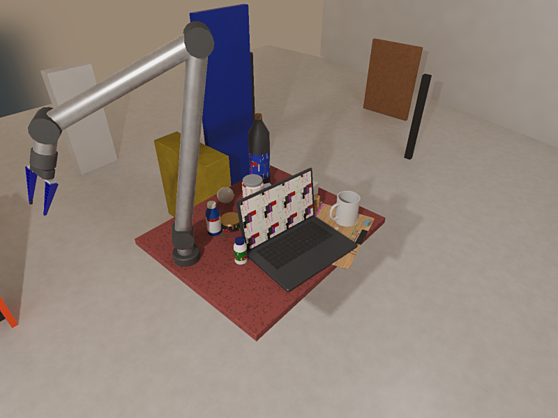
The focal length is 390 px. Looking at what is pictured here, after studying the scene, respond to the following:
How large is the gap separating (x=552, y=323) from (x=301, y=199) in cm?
176.7

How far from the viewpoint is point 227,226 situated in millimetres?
1399

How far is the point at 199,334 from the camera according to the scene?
2.10 meters

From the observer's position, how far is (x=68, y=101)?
0.94 meters

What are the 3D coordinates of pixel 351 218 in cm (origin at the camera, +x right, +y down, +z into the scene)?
(26.6, 3.5, 142.6)

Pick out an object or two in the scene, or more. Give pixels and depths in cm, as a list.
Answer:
- bottle (213,219): 135.6 cm
- can (230,222): 140.8 cm
- mug (346,210): 140.3 cm

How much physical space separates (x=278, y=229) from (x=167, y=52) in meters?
0.69

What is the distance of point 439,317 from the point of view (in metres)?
2.19

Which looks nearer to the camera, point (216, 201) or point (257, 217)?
point (257, 217)

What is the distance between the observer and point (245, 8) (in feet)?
7.53

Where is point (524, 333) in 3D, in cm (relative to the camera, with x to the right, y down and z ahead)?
(133.7, 67.9, 211.1)

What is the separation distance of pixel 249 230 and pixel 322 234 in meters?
0.28

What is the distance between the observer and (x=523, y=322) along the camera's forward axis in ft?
7.12

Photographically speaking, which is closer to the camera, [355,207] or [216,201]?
[355,207]

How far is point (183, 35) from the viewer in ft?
2.96

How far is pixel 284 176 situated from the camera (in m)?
1.73

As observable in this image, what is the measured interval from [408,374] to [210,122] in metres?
1.82

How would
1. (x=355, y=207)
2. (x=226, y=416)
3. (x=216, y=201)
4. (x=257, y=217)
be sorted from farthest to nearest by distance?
(x=226, y=416) → (x=216, y=201) → (x=355, y=207) → (x=257, y=217)
